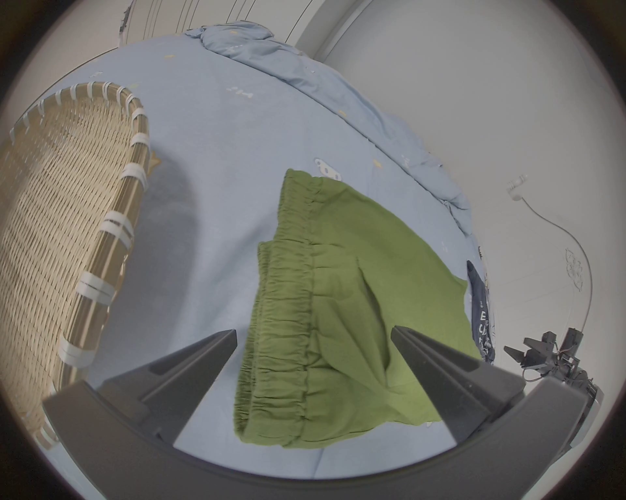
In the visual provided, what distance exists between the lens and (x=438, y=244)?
0.384m

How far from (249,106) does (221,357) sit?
32.6cm

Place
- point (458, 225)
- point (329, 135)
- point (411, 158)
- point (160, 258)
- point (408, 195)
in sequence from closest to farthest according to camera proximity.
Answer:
1. point (160, 258)
2. point (329, 135)
3. point (408, 195)
4. point (411, 158)
5. point (458, 225)

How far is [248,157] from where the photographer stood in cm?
17.3

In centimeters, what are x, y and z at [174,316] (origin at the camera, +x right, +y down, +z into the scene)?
(-9.5, 4.6, 9.1)

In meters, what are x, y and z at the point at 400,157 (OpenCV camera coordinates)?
(0.272, -0.289, 0.446)

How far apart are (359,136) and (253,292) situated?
0.447 m

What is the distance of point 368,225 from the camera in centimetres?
19.1

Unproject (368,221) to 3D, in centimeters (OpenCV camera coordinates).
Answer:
(6.5, -3.3, 19.1)

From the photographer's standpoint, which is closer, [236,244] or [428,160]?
[236,244]

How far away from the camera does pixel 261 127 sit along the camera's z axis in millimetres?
205

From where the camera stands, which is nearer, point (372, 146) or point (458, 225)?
point (372, 146)

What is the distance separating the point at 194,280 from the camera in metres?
0.107

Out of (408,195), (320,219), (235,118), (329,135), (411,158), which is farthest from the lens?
(411,158)

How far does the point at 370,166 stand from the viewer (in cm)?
32.9

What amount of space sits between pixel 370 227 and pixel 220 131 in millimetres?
220

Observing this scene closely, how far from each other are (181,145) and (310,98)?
37.5 cm

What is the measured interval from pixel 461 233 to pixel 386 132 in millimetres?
600

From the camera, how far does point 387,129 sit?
1.403 ft

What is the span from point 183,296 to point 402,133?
698mm

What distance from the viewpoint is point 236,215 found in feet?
0.467

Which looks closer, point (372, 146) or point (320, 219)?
point (320, 219)

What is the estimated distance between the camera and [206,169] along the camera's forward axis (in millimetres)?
141
